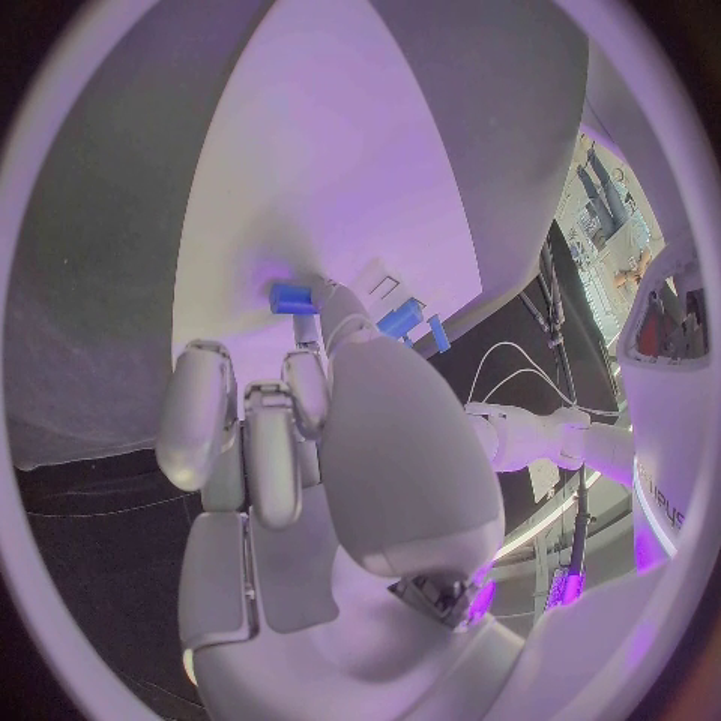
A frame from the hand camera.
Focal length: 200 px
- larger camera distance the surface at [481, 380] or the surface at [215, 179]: the surface at [481, 380]
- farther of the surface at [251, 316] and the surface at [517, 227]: the surface at [517, 227]
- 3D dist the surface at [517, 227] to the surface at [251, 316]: 26.7 centimeters
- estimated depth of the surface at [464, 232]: 13.8 centimeters
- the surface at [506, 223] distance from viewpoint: 14.7 centimeters
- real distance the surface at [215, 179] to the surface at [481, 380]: 78.1 centimeters
